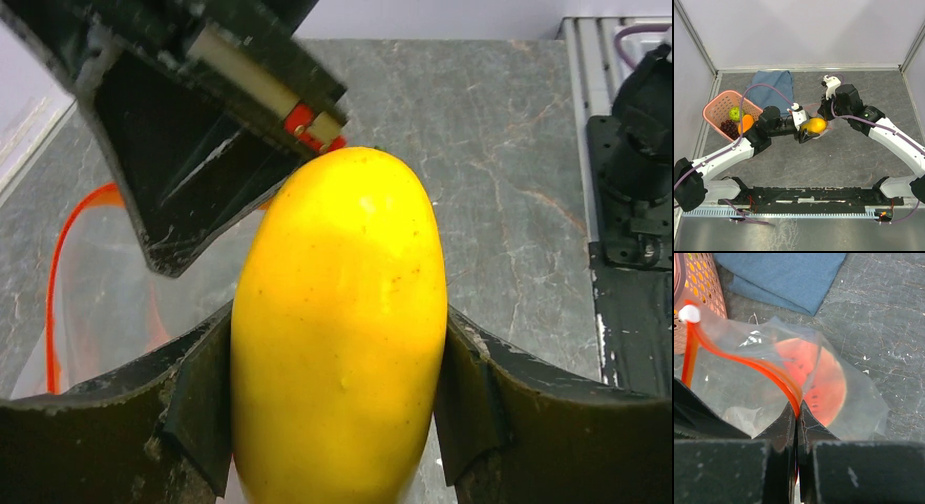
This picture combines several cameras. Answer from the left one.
1. Tell me whether the zip-top bag seen at <100, 305> sits left of the fingers.
yep
2. How far is the yellow-orange round fruit seen at <342, 324> from my fingertips? Round it.
6 centimeters
